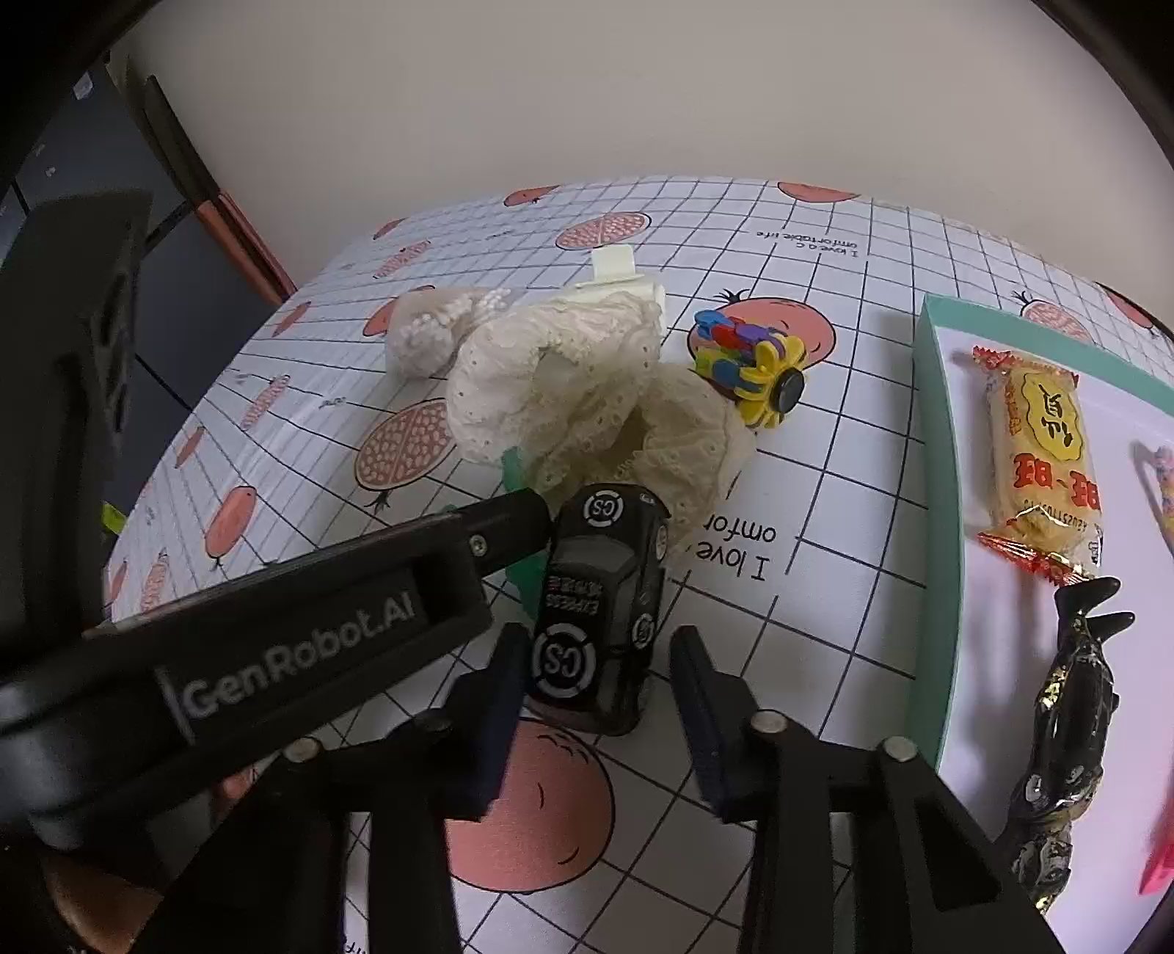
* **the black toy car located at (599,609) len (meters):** 0.070
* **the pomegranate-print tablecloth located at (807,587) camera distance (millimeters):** 128
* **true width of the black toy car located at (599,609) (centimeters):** 3.2
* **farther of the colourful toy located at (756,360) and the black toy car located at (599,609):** colourful toy
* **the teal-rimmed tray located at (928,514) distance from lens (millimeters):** 124
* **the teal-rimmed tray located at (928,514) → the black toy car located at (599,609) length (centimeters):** 11.7
